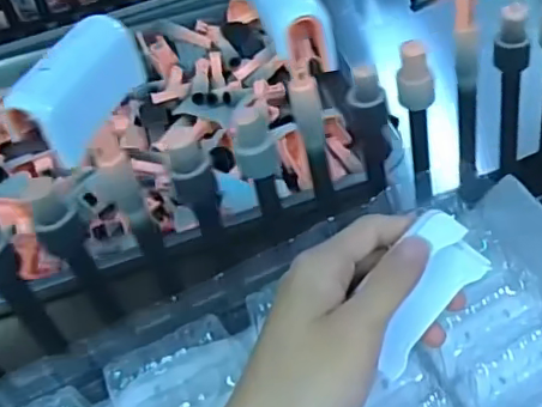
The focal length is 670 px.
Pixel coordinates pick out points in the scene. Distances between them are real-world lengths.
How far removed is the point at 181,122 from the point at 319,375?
1.541 ft

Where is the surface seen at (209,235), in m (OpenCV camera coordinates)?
(-0.038, 0.020, 0.449)

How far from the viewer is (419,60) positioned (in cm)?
41.7

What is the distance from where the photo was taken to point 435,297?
33.5 centimetres

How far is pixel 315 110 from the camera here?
1.335ft

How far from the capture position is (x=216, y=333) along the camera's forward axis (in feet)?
1.309

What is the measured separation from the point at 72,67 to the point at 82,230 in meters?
0.113

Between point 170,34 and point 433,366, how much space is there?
57.1 centimetres

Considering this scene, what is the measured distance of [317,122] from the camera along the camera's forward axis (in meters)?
0.411

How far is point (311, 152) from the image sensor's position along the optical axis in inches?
16.54

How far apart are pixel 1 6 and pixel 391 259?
0.816 meters

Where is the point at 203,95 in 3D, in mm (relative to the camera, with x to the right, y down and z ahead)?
(-68, -112, 697)

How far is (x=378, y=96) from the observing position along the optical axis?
16.48 inches

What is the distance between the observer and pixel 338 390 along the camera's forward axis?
0.912 ft

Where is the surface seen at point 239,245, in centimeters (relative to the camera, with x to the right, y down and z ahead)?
(-2.0, 2.8, 46.5)

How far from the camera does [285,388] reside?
0.916ft
